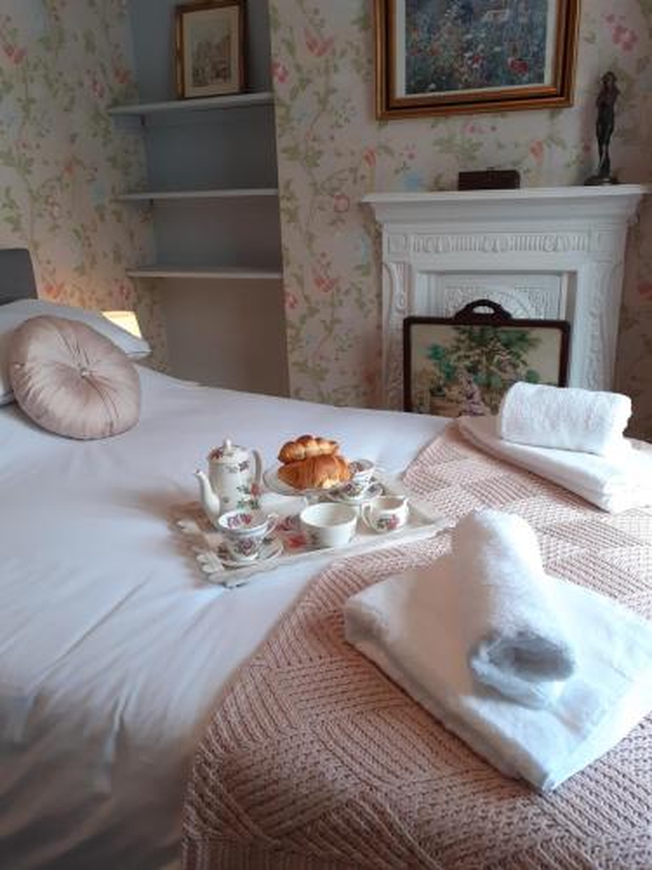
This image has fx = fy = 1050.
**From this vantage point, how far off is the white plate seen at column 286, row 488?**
217 cm

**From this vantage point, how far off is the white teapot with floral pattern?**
210 cm

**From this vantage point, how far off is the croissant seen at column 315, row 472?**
211 cm

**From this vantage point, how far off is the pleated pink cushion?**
267 cm

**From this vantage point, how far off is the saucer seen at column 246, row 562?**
194 cm

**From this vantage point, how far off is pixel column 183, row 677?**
167 cm

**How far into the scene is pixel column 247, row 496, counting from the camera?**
212 cm

